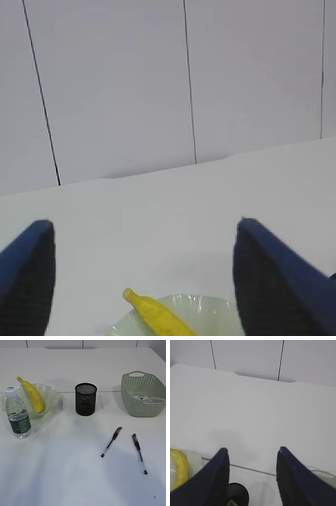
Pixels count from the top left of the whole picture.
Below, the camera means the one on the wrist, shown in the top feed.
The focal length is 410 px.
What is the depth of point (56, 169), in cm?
112.2
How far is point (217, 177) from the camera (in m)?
1.060
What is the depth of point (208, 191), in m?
0.996
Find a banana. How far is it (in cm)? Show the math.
Pixel: (169, 326)
Edges: (156, 334), (175, 314)
Size in pixels = √((175 - 156)² + (334 - 314)²) = 28 px
Real size ≈ 3.5 cm
Depth = focal length × real size / size in pixels = 410 × 3.5 / 28 = 51.2 cm
